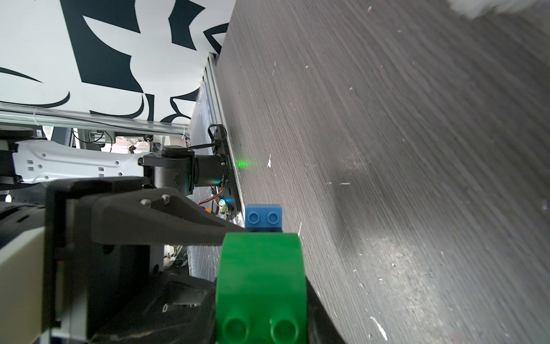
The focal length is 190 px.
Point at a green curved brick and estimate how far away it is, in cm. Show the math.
Pixel: (260, 288)
Edges: (216, 288), (306, 288)
Apparent size = 306 - 216 = 90 px
Real size ≈ 3.1 cm
Distance from the camera = focal length × real size / apparent size = 190 × 3.1 / 90 = 6.5 cm
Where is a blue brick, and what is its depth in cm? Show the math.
Pixel: (262, 215)
Edges: (245, 217), (282, 217)
Apparent size = 282 - 245 = 37 px
Real size ≈ 3.0 cm
Distance from the camera = focal length × real size / apparent size = 190 × 3.0 / 37 = 15.4 cm
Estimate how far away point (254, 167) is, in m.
0.328
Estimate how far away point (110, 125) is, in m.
0.657
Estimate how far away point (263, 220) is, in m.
0.157
